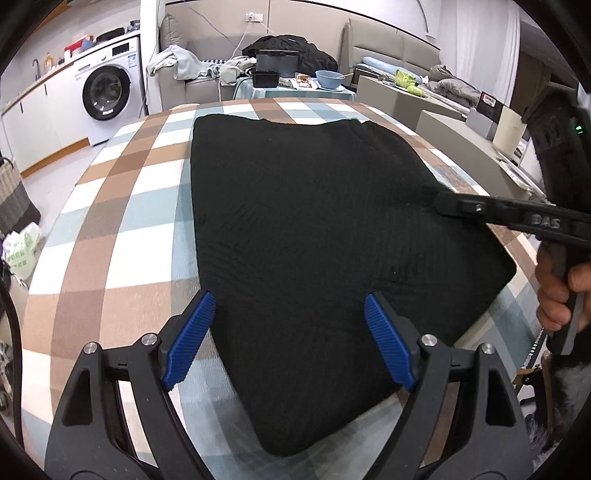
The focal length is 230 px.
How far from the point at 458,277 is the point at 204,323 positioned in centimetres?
20.7

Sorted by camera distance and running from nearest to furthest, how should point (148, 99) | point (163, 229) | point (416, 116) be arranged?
point (163, 229) → point (416, 116) → point (148, 99)

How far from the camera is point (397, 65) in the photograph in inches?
98.65

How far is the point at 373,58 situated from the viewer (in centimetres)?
242.4

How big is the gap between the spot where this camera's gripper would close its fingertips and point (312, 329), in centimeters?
3.3

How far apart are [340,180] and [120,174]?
1.078ft

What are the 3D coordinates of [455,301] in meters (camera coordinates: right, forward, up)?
(0.144, 0.152, -0.059)

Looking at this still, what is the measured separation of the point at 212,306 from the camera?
0.402 ft

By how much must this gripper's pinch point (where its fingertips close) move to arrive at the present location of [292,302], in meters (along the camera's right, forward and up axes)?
(0.002, 0.020, -0.013)

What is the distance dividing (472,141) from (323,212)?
0.477 metres

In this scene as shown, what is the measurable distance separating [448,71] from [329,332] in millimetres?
3192

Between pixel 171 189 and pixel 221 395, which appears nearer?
pixel 221 395

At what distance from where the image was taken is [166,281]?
0.570ft

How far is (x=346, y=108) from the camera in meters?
0.503

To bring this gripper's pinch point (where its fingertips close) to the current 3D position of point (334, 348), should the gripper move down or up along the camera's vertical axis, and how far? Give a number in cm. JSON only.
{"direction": "down", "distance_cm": 3.9}

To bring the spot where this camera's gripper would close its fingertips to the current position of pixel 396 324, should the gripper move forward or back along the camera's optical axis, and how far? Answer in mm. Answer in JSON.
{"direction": "back", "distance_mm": 41}

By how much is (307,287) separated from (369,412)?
104 mm

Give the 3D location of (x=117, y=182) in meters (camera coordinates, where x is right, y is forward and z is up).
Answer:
(-0.262, 0.267, 0.077)

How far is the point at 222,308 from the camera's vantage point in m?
0.140

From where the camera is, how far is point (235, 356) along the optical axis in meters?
0.123

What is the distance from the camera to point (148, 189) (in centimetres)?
25.7

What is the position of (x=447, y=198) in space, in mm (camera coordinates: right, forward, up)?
(172, 203, 37)

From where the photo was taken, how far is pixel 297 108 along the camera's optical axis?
1.484ft

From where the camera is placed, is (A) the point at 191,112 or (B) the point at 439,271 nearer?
(B) the point at 439,271

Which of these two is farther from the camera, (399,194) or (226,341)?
(399,194)

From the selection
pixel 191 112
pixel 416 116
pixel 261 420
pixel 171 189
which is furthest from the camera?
pixel 416 116

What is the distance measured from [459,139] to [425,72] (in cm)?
380.1
